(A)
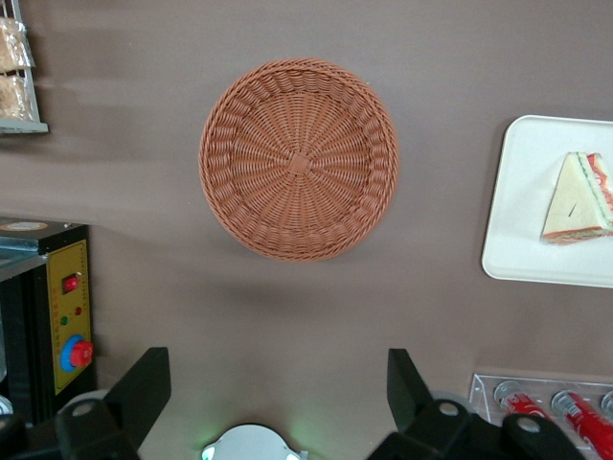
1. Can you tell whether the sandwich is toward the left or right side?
right
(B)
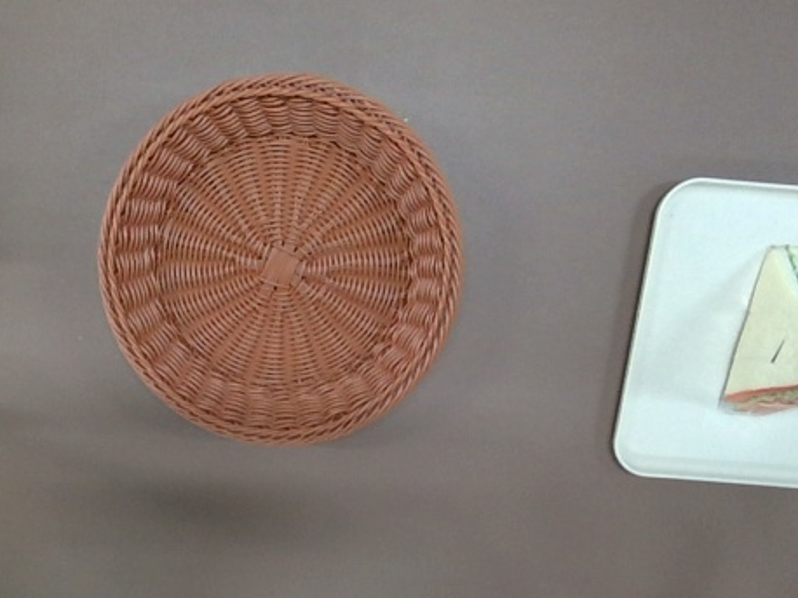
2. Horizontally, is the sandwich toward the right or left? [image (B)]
right
